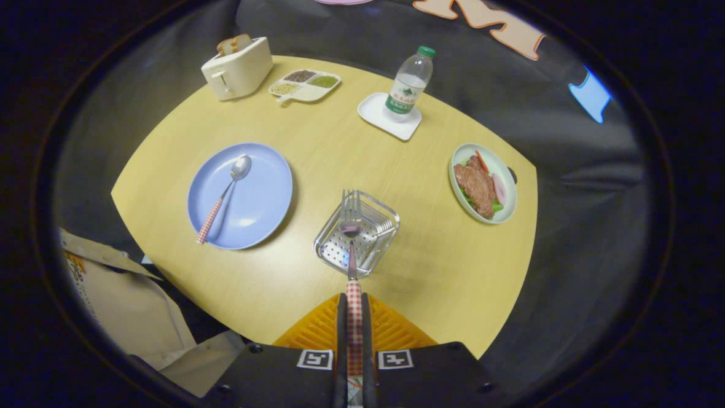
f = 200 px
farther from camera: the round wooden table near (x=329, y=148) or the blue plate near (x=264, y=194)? the round wooden table
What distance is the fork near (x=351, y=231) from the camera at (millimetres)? 203 mm
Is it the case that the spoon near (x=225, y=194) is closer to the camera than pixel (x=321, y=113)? yes
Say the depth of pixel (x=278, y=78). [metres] 0.442 m
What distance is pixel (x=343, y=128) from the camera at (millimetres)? 403 mm
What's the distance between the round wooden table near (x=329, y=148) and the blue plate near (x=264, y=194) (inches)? 6.3 in
